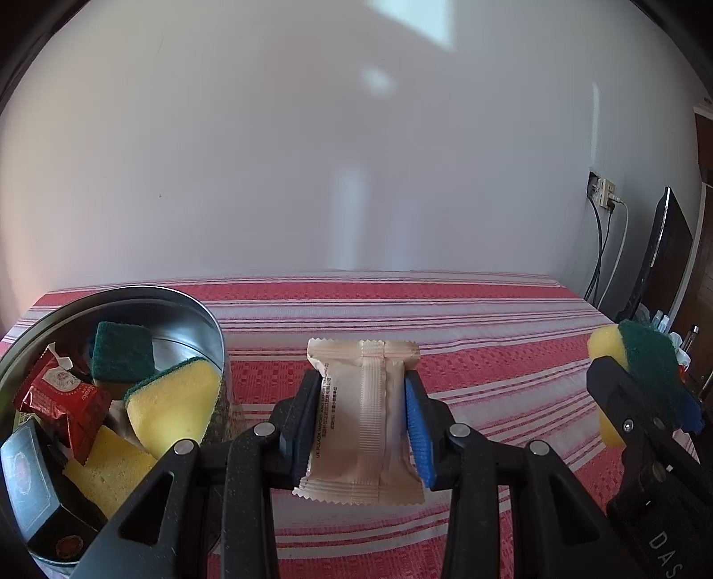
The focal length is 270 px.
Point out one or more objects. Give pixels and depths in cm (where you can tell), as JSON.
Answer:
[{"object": "dark box", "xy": [27, 483]}, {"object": "beige snack packet", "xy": [362, 423], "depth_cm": 10.0}, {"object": "red packet", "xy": [63, 397]}, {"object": "round metal tin", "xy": [206, 316], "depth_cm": 18.3}]

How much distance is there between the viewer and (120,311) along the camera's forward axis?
0.617 ft

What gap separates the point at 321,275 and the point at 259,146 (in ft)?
0.69

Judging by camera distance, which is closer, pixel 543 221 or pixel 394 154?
pixel 394 154

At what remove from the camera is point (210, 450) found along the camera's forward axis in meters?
0.07

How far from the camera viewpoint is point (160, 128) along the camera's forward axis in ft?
0.82

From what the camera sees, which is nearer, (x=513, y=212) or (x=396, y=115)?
(x=396, y=115)

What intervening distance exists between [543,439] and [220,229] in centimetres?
45.2

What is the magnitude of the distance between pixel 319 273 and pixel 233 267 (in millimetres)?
134

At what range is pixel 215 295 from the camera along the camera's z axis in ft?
1.07

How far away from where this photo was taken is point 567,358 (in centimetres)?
26.3

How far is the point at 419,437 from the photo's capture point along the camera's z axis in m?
0.08

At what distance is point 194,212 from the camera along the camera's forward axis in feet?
1.08

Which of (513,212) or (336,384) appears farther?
(513,212)

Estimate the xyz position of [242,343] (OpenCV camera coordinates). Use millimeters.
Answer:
(-111, 37, 249)

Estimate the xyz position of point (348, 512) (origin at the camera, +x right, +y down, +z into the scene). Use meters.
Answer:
(-0.005, 0.116, 0.123)

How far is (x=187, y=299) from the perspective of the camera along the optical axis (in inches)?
7.49

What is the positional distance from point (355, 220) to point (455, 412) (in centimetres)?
30.3
